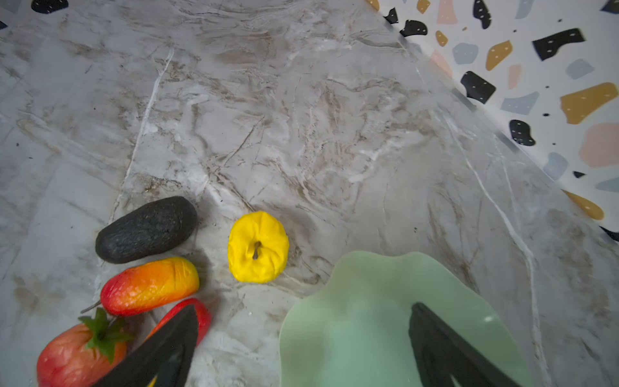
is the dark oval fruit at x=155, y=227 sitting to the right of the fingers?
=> No
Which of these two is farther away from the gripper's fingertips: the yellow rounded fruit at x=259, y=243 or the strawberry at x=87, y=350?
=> strawberry
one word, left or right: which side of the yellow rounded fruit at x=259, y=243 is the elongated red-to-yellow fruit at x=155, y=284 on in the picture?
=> left
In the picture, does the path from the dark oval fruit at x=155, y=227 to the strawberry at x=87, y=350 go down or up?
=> down
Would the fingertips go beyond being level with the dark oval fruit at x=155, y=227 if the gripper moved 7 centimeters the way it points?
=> No
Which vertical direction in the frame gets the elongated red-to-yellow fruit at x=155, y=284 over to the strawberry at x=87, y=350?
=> down
